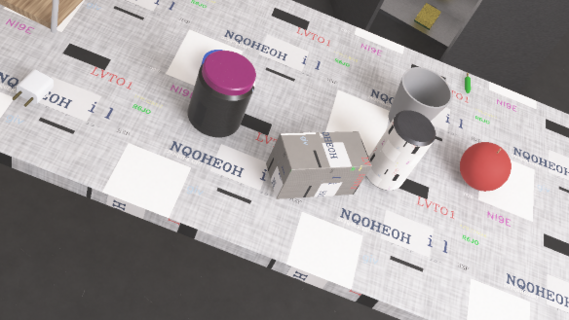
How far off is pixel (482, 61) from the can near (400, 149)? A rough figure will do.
163 centimeters
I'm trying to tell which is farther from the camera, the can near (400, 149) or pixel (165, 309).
pixel (165, 309)
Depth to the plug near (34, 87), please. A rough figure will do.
102 centimeters
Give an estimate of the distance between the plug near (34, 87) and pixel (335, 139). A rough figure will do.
43 centimeters
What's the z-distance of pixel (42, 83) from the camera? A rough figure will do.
103 centimeters
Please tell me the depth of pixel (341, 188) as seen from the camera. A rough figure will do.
108 centimeters
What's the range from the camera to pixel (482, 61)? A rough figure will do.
255 centimeters
